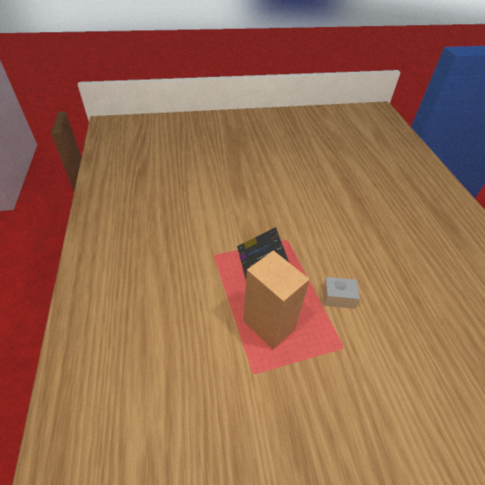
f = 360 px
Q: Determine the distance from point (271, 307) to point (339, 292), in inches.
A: 8.6
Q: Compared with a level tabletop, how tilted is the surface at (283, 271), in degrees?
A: 0
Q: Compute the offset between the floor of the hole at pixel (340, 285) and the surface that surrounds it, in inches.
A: 0.7
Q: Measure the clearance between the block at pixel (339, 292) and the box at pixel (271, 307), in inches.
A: 3.7
